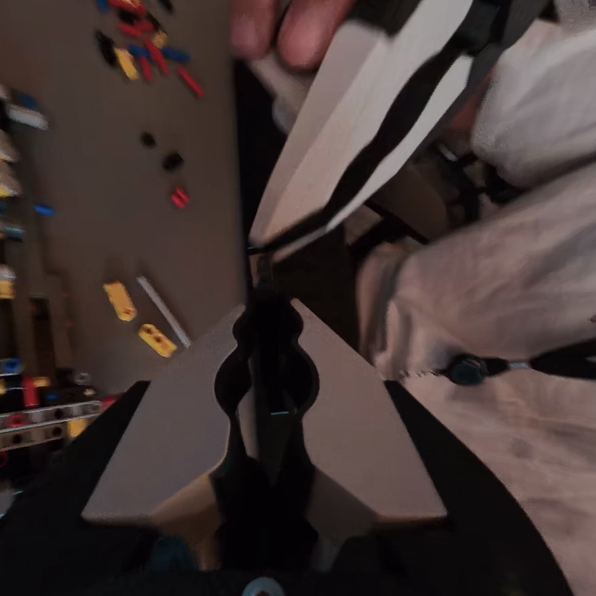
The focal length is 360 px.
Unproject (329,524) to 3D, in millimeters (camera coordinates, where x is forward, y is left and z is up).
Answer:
(65, -6, -45)

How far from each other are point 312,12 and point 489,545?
0.431 feet

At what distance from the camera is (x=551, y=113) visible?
368 mm

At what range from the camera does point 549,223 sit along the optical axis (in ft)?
1.188

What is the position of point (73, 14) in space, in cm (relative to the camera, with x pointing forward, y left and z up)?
(25.4, 14.8, 17.9)

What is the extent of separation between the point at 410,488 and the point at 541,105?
0.407 m

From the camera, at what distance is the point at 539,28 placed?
368 mm

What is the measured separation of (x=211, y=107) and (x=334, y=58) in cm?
23.8

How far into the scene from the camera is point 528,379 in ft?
1.052

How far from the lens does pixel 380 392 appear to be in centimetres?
9.2

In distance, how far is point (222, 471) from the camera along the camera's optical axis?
66 mm

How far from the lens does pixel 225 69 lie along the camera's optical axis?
340 millimetres

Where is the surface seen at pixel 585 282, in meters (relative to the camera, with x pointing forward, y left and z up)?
(0.325, -0.233, 0.006)

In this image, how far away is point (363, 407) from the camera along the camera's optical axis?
0.086 meters

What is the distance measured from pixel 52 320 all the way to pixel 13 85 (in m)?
0.139

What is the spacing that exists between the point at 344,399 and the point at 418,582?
4.2 cm

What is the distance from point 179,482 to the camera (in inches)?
2.49
